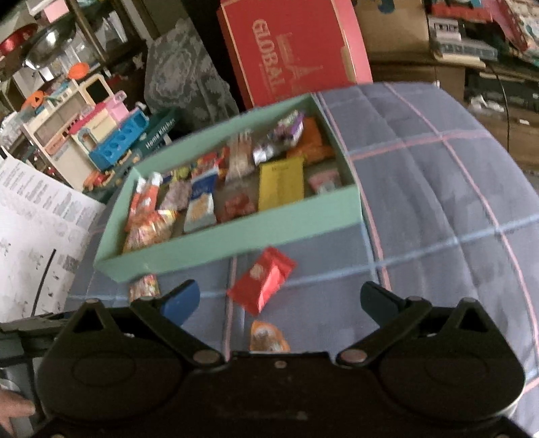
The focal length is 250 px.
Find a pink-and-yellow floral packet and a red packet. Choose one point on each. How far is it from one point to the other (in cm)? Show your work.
Pink-and-yellow floral packet: pixel (144, 286), depth ≈ 30.1 cm
Red packet: pixel (262, 283), depth ≈ 24.4 cm
Offset in the image plane ≈ 17.0 cm
Depth offset = 30.1 - 24.4 = 5.7 cm
Total distance = √(offset in the image plane² + depth offset²) = √(17.0² + 5.7²) = 17.9 cm
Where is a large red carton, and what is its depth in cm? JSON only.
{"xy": [289, 47], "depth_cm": 49.7}
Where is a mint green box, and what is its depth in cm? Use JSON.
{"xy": [235, 236], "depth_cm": 26.9}
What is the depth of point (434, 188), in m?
0.260
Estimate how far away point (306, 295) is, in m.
0.242
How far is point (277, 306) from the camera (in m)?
0.245
